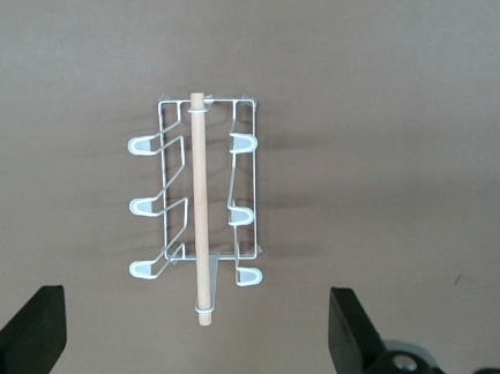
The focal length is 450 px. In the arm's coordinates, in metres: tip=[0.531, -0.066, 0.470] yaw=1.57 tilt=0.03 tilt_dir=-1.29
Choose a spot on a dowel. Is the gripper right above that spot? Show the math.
Dowel: at (196, 97)
Where the gripper would land: (227, 158)
Offset right in the picture: about -0.024 m
Offset up in the picture: about 0.084 m
Picture right, in the arm's axes = (cos(yaw), sin(yaw)) = (cos(1.57), sin(1.57)) = (0.001, 1.000)
Picture up, in the arm's axes = (-sin(yaw), cos(yaw)) = (-1.000, 0.001)
Move = offset right * picture right + offset up * picture up = -0.024 * (0.001, 1.000) + 0.084 * (-1.000, 0.001) = (-0.084, -0.024) m
Target = tip + move = (0.531, -0.066) + (-0.084, -0.024) = (0.447, -0.090) m
Distance to move = sqrt((-0.084)^2 + (-0.024)^2) = 0.087 m
Lined up (within 0.02 m)? 0.087 >= 0.02, so no
